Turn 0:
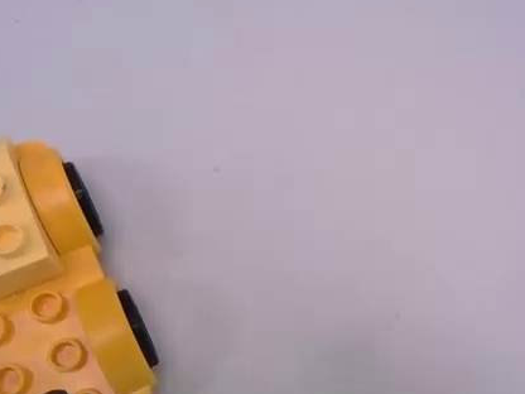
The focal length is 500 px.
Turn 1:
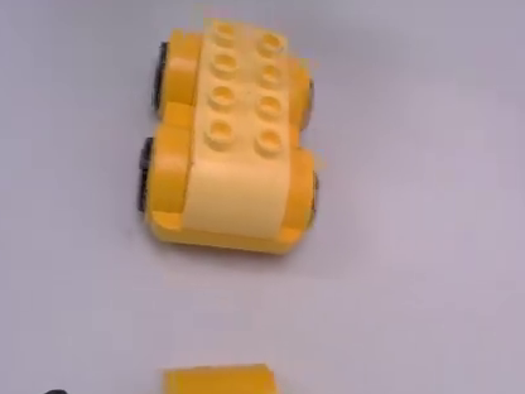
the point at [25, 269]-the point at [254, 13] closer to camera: the point at [25, 269]
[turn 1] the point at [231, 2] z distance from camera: 10.3 in
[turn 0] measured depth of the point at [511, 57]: 9.6 in
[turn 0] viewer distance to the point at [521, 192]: 8.4 in
